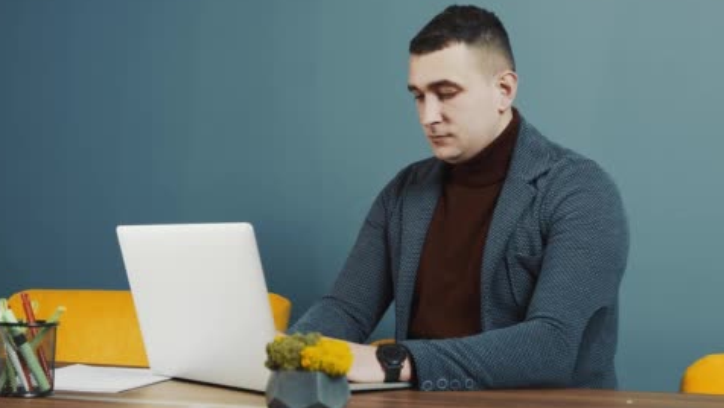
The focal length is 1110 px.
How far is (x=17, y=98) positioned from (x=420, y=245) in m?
1.62

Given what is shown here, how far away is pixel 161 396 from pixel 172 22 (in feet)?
5.78

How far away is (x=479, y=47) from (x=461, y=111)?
148 mm

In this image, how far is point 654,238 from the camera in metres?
2.77

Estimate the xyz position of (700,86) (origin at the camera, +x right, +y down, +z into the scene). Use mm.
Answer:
(823, -287, 2736)

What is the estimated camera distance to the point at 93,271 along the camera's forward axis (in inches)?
131

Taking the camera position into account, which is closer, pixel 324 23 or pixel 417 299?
pixel 417 299

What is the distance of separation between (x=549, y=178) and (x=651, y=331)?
662 mm

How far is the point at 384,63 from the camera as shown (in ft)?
9.94

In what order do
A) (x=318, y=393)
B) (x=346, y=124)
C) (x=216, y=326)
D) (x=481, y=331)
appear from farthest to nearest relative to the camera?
(x=346, y=124) → (x=481, y=331) → (x=216, y=326) → (x=318, y=393)

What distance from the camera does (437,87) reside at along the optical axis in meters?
2.39

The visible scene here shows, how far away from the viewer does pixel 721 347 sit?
2711mm

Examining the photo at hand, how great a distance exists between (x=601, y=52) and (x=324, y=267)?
0.94 m

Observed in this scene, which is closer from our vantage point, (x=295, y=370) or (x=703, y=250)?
(x=295, y=370)

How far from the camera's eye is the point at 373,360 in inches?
73.3

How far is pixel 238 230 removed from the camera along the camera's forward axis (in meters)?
1.70

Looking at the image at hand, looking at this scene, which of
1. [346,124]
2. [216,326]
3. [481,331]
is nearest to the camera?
[216,326]

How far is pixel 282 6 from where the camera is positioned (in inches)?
124

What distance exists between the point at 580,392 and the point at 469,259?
0.61 m

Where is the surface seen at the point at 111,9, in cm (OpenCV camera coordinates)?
(-76, -59, 335)

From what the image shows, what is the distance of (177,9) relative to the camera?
3.27m

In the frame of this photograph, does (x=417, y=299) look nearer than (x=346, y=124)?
Yes

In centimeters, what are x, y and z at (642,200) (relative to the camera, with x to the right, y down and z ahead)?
(69, -1, 278)
